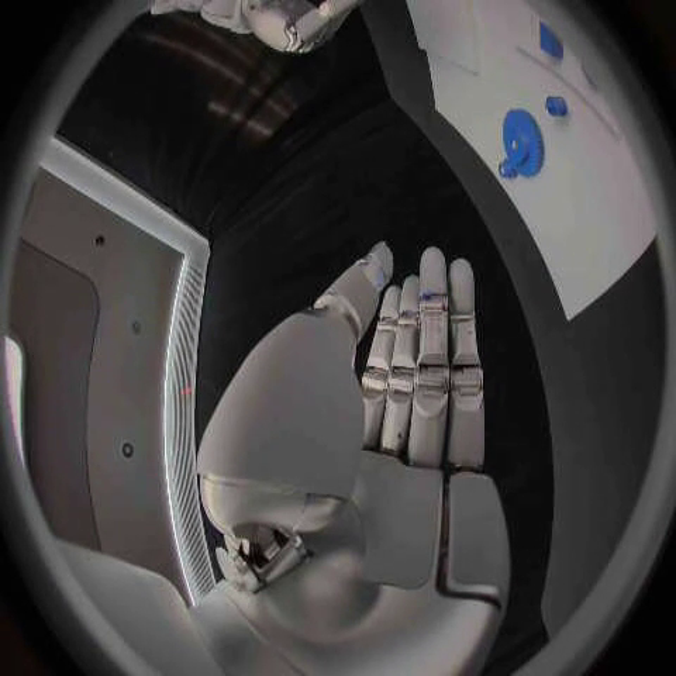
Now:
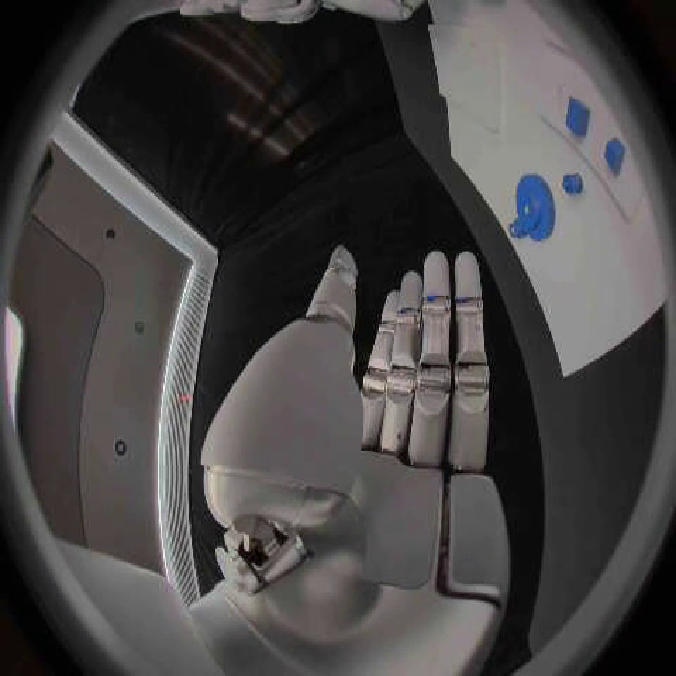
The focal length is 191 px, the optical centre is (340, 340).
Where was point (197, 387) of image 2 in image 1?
[199, 380]
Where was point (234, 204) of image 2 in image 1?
[221, 192]
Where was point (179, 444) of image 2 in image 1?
[185, 439]
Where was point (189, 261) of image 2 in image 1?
[180, 254]
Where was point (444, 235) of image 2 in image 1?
[436, 198]
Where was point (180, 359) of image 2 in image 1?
[180, 354]
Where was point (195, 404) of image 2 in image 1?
[197, 397]
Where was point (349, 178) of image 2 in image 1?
[336, 150]
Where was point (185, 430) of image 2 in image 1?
[189, 423]
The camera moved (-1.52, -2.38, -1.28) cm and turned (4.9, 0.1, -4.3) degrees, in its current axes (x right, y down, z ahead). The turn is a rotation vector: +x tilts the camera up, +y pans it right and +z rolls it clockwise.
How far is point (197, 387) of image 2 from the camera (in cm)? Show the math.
Match in image 1: (199, 380)
Lens distortion: too large to triangulate
Estimated depth ~ 128.5 cm
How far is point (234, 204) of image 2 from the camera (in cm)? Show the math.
Match in image 1: (221, 192)
Lens distortion: too large to triangulate
Estimated depth ~ 130.6 cm
